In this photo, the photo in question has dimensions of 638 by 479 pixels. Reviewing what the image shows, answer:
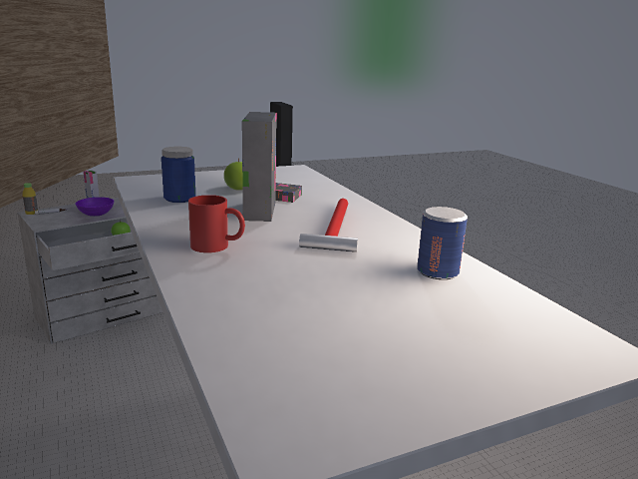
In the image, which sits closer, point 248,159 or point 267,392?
point 267,392

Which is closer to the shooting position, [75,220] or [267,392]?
[267,392]

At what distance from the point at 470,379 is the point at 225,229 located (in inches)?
21.15

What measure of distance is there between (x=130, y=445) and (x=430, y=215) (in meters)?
1.441

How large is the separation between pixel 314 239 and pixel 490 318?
1.196 ft

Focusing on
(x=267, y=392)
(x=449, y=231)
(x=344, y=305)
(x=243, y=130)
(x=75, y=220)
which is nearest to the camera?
(x=267, y=392)

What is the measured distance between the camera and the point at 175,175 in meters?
1.258

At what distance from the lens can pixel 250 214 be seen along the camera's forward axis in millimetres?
1178

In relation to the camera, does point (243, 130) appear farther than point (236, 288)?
Yes

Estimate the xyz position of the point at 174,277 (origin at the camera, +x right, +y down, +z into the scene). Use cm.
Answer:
(-23.7, 6.3, 89.8)

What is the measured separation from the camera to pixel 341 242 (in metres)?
1.024

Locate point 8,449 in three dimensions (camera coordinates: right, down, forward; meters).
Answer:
(-1.025, 0.692, 1.798)

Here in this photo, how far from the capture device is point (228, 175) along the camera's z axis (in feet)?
4.511

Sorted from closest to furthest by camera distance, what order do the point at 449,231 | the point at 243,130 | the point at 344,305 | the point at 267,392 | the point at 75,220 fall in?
the point at 267,392 → the point at 344,305 → the point at 449,231 → the point at 243,130 → the point at 75,220

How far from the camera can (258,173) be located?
1.147m

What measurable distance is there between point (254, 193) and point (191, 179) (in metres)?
0.208

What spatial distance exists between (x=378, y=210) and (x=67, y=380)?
156.1cm

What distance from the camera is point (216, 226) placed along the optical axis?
993 millimetres

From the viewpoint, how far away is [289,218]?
1213 mm

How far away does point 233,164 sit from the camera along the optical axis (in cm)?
138.3

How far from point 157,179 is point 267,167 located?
0.478m

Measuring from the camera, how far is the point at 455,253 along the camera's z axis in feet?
2.997

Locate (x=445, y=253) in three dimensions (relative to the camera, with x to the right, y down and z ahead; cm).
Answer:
(21.0, 2.4, 90.9)
